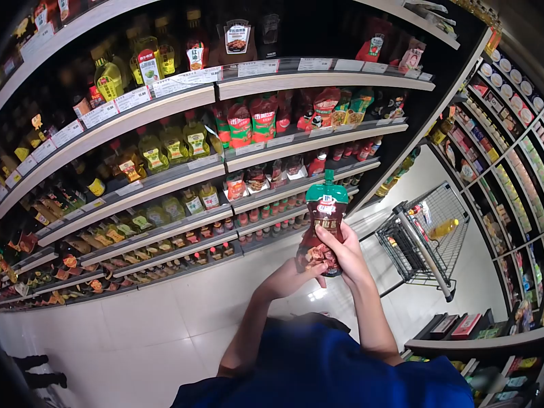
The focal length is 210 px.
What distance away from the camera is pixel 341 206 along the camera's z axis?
360 millimetres

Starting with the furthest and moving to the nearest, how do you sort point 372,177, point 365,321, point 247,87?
point 372,177
point 247,87
point 365,321

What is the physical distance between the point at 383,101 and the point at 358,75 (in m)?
0.35

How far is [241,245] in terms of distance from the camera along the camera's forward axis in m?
1.52

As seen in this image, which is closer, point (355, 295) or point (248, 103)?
point (355, 295)

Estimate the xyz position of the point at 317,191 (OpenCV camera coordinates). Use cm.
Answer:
(7.9, -2.2, 36.1)

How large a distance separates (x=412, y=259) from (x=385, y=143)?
0.70 metres

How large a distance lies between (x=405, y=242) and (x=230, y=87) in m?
1.13

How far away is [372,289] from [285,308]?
4.750 feet

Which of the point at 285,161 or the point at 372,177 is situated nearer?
the point at 285,161

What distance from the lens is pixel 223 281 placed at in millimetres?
1460

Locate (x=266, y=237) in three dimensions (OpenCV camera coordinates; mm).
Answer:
(-42, 256, 1582)

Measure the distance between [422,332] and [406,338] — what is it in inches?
6.84

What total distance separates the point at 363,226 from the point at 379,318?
1.68 meters

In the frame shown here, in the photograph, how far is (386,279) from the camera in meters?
1.68

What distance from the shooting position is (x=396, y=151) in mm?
1035

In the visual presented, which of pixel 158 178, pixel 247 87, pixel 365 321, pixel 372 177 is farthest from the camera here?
pixel 372 177

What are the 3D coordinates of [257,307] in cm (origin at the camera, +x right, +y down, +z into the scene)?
(-2.9, 19.3, 35.8)

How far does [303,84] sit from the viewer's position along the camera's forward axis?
444mm

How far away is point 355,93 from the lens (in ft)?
2.02

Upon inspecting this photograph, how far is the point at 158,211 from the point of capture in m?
0.76

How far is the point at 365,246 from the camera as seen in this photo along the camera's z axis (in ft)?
6.03
